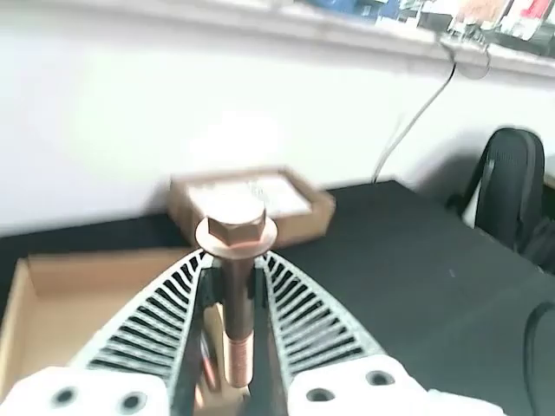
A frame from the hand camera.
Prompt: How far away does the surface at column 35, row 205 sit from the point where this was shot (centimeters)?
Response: 48.0

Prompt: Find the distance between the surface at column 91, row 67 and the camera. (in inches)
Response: 17.1

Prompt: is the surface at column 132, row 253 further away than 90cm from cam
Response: Nope

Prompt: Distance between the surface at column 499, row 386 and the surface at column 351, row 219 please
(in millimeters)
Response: 339

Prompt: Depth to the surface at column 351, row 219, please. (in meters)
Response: 0.703

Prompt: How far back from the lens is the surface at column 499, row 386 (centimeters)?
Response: 42.9

